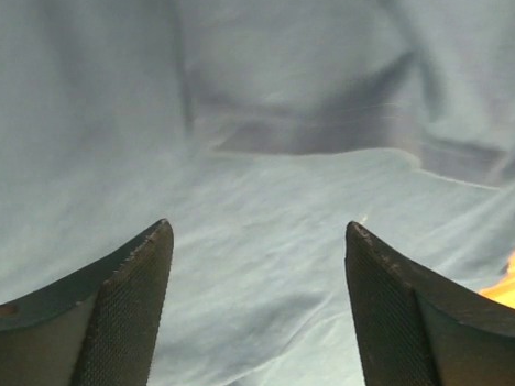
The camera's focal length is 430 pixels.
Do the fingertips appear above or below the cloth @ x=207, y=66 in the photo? below
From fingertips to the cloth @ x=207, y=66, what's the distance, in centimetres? ~6.3 centimeters
